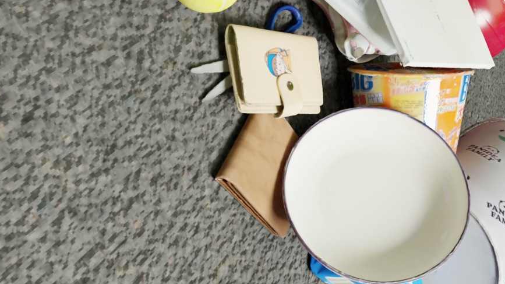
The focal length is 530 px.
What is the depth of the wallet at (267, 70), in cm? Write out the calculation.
Endpoints: (229, 70), (320, 70)
Actual size ≈ 9.0 cm
Apparent size = 320 − 229 = 91 px
Depth = focal length × actual size ÷ apparent size = 530 × 9.0 ÷ 91 = 52.4 cm
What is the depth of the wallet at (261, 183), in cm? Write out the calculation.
Endpoints: (273, 115), (274, 234)
Actual size ≈ 12.0 cm
Apparent size = √((274 − 273)² + (234 − 115)²) = 119 px
Depth = focal length × actual size ÷ apparent size = 530 × 12.0 ÷ 119 = 53.4 cm
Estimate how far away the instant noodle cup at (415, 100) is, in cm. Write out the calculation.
Endpoints: (347, 69), (473, 70)
Actual size ≈ 15.4 cm
Apparent size = √((473 − 347)² + (70 − 69)²) = 126 px
Depth = focal length × actual size ÷ apparent size = 530 × 15.4 ÷ 126 = 64.8 cm
